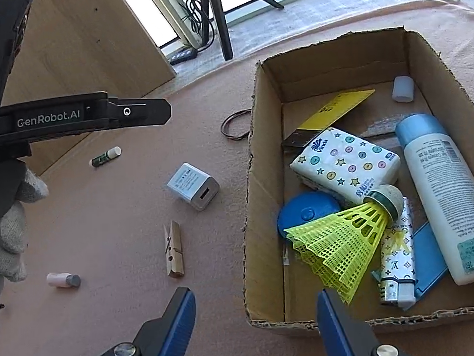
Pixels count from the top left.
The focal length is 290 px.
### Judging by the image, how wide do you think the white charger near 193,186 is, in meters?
Roughly 0.034 m.

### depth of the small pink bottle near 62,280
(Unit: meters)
Approximately 0.332 m.

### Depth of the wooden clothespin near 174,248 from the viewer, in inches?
It's about 10.9 in away.

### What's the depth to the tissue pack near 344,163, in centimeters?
Estimated at 21.6 cm.

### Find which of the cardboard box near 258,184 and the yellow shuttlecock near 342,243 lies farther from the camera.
The cardboard box lies farther out.

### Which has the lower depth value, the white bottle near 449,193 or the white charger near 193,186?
The white bottle.

